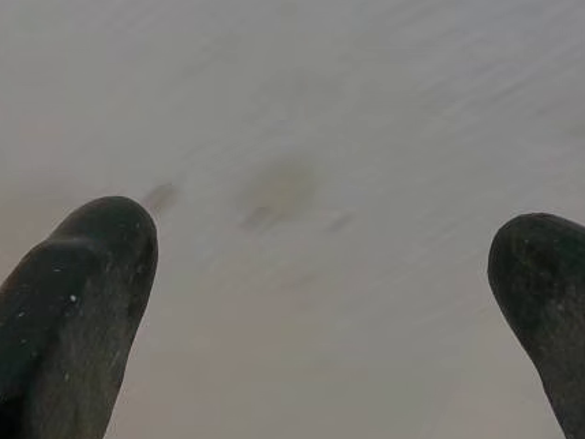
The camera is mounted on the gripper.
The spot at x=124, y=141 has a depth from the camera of 17.5 cm.
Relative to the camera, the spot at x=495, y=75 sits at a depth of 16.9 cm.
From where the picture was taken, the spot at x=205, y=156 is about 17.9 cm away.
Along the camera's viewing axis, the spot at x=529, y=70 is 16.9 cm out.
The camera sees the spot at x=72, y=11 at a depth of 15.5 cm.
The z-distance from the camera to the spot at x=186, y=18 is 15.7 cm.
